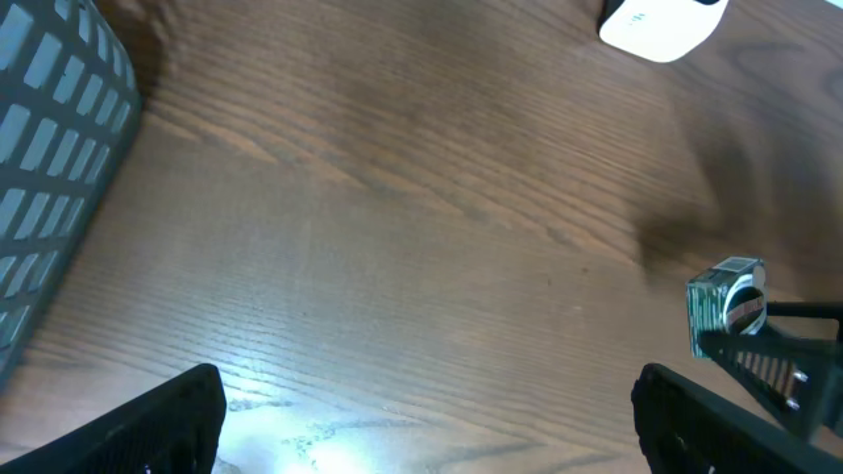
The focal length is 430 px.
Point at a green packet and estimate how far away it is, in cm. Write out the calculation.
Location: (727, 290)
Opposite edges: (687, 310), (766, 303)
Size in the image = sqrt((766 - 687)**2 + (310 - 303)**2) = 79 px
Real size ~ 5.9 cm
Distance = focal length * real size / size in the image = 430 * 5.9 / 79 = 32.1 cm
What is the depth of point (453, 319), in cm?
37.1
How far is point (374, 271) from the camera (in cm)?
35.7
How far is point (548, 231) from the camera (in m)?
0.393
